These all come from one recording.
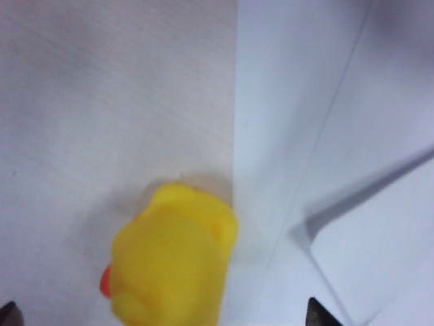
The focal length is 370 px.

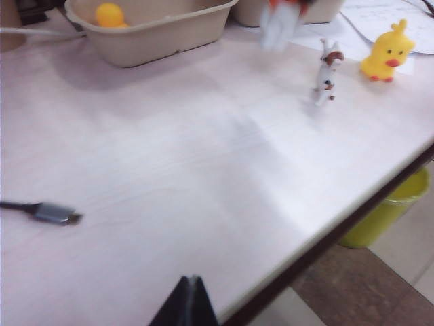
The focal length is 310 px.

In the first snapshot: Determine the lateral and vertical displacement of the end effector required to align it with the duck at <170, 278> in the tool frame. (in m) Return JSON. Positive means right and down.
{"right_m": 0.001, "down_m": -0.004}
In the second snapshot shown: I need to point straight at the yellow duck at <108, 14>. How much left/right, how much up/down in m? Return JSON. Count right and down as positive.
{"right_m": -0.114, "down_m": -0.059}
